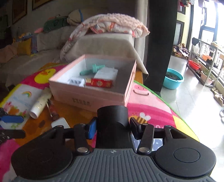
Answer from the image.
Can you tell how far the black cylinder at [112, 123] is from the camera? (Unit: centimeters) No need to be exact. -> Looks like 12 centimeters.
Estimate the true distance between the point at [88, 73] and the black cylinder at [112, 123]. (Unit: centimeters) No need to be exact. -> Estimated: 29 centimeters.
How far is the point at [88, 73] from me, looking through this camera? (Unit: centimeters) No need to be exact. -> 37 centimeters.
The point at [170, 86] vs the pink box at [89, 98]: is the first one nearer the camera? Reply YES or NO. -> NO
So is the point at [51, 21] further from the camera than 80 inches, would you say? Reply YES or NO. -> NO
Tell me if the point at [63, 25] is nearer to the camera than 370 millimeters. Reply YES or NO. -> NO
